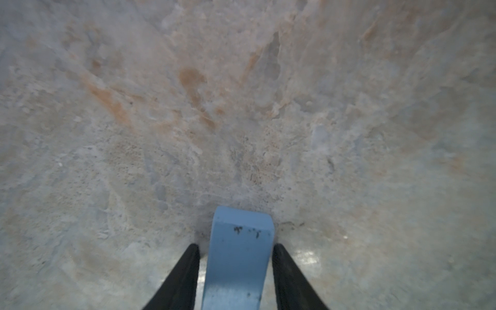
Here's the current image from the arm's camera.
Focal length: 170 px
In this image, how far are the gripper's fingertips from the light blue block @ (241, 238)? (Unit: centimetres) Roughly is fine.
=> 2 cm.
